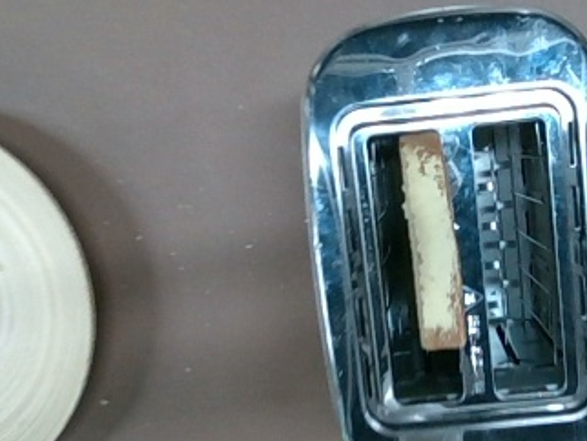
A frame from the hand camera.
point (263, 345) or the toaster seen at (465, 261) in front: The toaster seen at (465, 261).
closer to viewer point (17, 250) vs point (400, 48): Point (400, 48).
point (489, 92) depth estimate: 332 mm.
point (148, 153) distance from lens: 559 mm.
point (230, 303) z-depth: 560 mm.
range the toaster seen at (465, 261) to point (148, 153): 296 mm.
